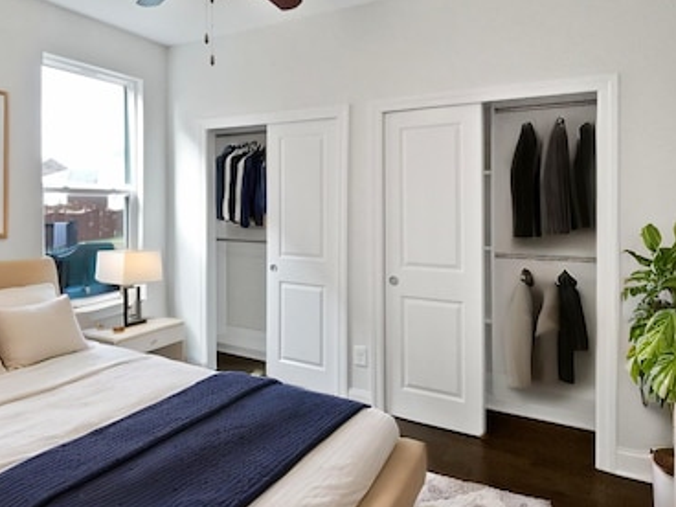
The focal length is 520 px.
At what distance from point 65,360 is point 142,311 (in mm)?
1406

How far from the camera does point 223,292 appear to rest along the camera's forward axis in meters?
5.00

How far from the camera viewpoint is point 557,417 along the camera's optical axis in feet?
11.8

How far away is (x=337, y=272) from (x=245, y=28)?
1.92 m

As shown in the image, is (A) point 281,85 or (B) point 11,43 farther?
(A) point 281,85

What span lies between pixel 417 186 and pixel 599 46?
1192 millimetres

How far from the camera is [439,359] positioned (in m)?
3.42

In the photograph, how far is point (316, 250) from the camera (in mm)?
3762

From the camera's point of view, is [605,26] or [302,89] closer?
[605,26]

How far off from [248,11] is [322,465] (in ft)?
9.81

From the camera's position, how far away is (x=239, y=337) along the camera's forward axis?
4.92 meters

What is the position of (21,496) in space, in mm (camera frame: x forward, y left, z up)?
(1330, 871, -668)

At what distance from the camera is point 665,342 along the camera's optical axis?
232cm

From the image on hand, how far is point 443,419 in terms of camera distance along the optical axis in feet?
11.3

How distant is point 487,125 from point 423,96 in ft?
1.75

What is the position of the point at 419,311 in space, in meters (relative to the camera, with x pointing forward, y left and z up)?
(3.48, -0.51, -0.38)

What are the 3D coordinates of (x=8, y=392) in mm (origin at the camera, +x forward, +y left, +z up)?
(2080, 1420, -596)

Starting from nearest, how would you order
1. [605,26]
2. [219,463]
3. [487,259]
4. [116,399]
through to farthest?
[219,463]
[116,399]
[605,26]
[487,259]

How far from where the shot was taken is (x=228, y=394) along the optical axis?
2.18 meters

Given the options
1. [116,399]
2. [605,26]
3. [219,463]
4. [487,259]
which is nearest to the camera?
[219,463]

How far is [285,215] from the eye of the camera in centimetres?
385

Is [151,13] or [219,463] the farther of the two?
[151,13]

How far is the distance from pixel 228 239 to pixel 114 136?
1481mm
